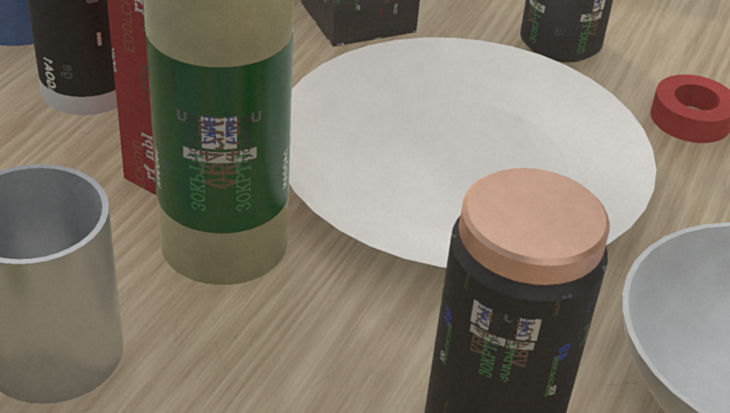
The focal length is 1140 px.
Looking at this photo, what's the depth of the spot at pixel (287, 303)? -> 653 mm
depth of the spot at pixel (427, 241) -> 685 mm
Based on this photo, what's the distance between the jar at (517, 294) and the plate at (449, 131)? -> 313 mm
